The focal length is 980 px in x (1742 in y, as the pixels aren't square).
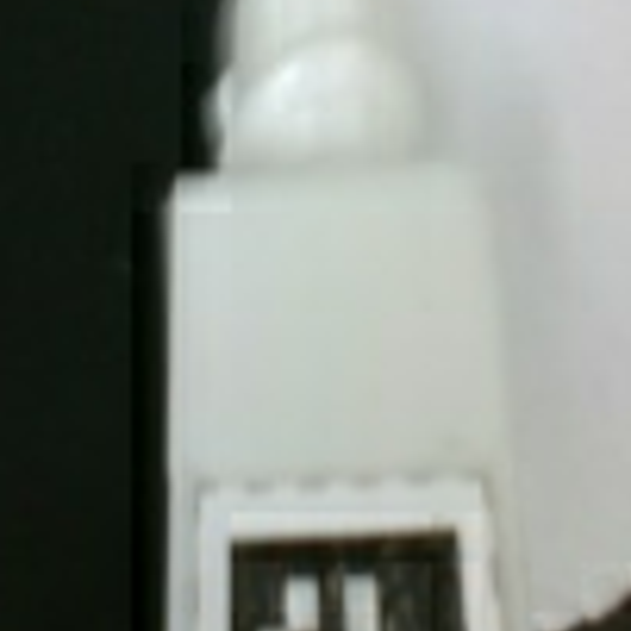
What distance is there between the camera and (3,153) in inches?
5.39

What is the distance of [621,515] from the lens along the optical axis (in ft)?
0.384

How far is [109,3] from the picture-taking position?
0.479 feet

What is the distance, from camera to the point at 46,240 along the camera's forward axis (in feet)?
0.431

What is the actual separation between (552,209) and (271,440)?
0.062 meters

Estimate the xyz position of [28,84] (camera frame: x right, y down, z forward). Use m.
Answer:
(-0.041, -0.019, 0.141)

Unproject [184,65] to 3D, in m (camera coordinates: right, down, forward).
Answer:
(-0.019, -0.020, 0.142)

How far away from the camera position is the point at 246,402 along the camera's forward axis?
84mm

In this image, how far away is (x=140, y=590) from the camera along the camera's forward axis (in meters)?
0.115

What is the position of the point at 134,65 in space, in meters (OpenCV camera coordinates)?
(-0.026, -0.020, 0.142)

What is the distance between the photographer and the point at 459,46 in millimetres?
142

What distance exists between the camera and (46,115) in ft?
0.456

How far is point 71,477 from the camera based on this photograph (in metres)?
0.119

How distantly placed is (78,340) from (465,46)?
59mm

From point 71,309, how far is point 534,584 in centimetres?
6.1
